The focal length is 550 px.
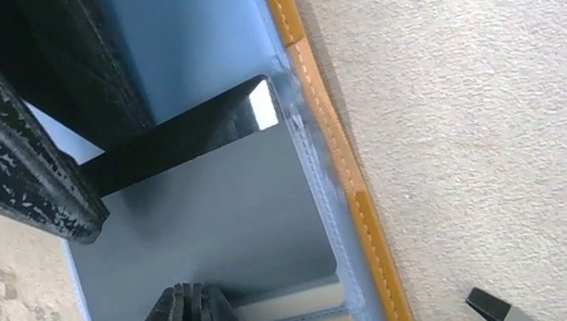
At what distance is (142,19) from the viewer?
0.157 metres

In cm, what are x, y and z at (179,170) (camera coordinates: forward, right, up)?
(15.2, -3.0, -0.3)

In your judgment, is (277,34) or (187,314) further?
(277,34)

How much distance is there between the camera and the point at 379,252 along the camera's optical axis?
14.9 centimetres

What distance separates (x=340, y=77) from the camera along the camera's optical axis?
150 millimetres

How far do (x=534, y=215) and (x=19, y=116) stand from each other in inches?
4.76

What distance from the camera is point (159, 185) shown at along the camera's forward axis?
15.5 centimetres

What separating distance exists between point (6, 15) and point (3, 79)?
3.6 centimetres

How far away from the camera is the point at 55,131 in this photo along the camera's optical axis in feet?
0.557

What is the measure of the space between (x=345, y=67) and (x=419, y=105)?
2.1 cm

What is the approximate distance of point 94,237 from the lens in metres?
0.141

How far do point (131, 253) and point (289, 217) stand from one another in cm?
5.3

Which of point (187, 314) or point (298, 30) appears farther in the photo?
point (298, 30)

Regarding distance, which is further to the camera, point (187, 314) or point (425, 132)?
point (425, 132)

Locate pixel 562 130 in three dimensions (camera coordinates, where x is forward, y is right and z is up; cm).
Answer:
(13.4, 6.2, 0.7)

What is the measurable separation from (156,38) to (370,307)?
0.308ft

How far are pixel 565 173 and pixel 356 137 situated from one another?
48 millimetres

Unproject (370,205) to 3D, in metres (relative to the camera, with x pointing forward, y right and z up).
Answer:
(0.148, 0.022, -0.012)

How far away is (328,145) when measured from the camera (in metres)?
0.146

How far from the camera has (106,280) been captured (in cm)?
16.5

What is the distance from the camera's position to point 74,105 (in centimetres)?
15.2
